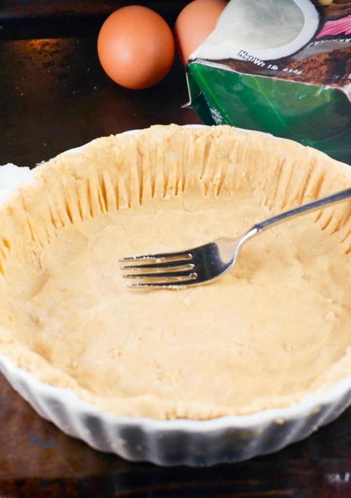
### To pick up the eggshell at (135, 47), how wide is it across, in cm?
~5.0 centimetres

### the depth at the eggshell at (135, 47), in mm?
~517 millimetres

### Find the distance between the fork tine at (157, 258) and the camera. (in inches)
~15.6 inches

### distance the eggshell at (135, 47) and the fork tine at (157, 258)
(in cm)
~18.2 centimetres

